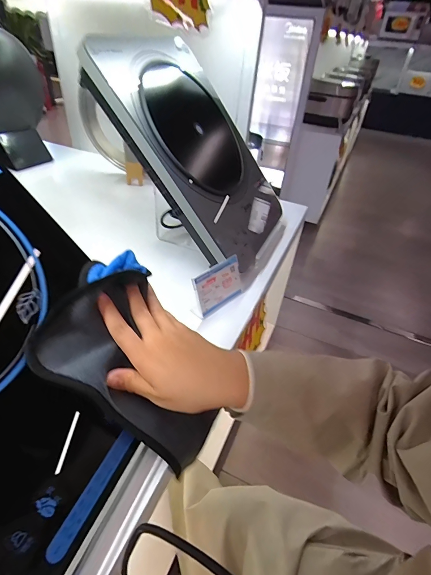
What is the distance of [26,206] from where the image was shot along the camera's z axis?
1.090 ft

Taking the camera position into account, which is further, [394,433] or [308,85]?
[308,85]

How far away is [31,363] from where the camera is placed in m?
0.27

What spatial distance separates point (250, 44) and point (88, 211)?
0.52 meters

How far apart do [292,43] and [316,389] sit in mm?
1493

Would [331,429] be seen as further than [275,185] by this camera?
No

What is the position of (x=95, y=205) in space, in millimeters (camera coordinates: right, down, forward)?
(-289, -197, 772)

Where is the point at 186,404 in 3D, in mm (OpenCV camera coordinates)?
(-28, 112, 307)

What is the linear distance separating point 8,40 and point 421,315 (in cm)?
162.7

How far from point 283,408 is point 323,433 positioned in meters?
0.07

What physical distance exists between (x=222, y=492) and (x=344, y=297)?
1.09 m

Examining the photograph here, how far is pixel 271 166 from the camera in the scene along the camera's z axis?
5.222 feet

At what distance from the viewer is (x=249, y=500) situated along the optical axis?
472 millimetres

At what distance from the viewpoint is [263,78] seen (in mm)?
1433

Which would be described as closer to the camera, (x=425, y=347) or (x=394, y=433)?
(x=394, y=433)

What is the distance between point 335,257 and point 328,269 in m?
0.06

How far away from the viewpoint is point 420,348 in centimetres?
120.1

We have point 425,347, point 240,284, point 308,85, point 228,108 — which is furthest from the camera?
point 308,85

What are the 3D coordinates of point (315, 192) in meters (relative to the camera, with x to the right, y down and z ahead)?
(0.506, -0.483, 1.627)

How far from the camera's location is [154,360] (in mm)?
319

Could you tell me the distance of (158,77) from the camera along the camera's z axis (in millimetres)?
789

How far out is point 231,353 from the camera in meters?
0.33

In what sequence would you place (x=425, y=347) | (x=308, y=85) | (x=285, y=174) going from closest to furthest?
1. (x=425, y=347)
2. (x=308, y=85)
3. (x=285, y=174)
